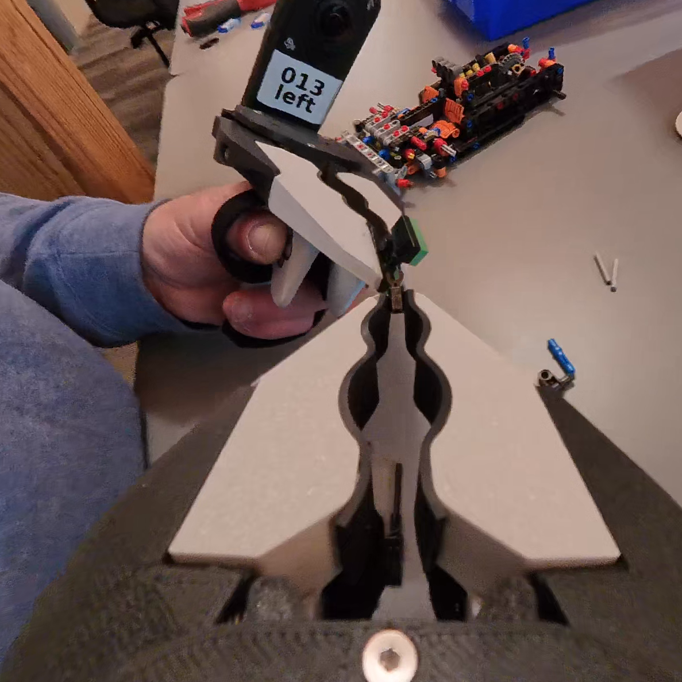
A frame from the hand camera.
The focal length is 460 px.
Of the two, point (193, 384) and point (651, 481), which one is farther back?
point (193, 384)
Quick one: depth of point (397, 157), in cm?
37.0
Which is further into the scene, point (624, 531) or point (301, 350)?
point (301, 350)
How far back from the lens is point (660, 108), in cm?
33.7
